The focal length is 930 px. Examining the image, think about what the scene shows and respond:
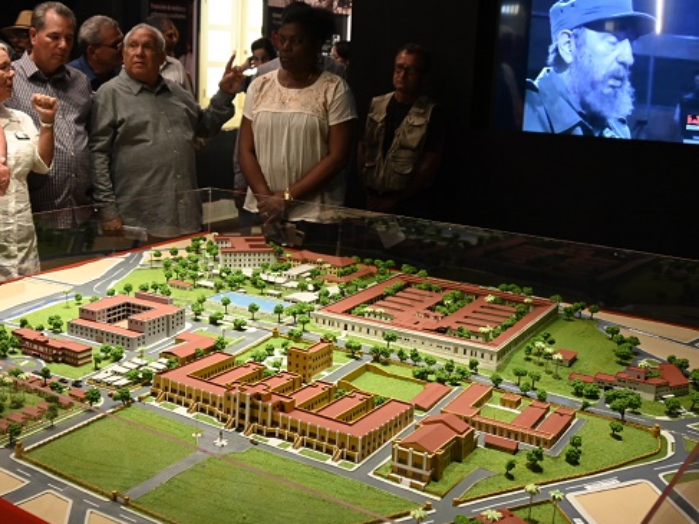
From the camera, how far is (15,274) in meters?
3.47

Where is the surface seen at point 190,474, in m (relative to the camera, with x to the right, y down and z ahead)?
(-0.33, 0.44, 1.92)

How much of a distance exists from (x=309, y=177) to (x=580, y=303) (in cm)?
147

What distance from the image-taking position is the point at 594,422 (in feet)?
8.50

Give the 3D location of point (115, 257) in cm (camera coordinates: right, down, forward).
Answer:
(-98, -2, 384)

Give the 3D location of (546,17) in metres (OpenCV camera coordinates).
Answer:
(1.16, -1.44, 5.53)

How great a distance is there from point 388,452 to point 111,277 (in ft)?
5.52

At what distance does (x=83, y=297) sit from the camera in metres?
3.28

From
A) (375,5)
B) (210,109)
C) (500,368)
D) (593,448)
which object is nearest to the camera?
(593,448)

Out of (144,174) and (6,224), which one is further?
(144,174)

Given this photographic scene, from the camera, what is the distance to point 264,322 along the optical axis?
323 centimetres

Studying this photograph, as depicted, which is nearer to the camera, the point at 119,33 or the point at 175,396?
the point at 175,396

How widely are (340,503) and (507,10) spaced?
4.46 metres

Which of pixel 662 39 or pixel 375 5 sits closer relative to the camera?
pixel 662 39

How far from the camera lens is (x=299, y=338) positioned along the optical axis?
10.0ft

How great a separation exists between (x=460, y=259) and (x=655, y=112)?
2.03 metres

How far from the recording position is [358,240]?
4048 millimetres

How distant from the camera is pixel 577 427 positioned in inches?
101

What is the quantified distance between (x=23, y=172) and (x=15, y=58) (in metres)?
1.42

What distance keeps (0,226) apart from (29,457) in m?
1.59

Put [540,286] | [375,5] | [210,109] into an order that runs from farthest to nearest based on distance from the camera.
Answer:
[375,5] → [210,109] → [540,286]

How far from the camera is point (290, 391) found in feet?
8.24

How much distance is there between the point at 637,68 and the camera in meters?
5.28
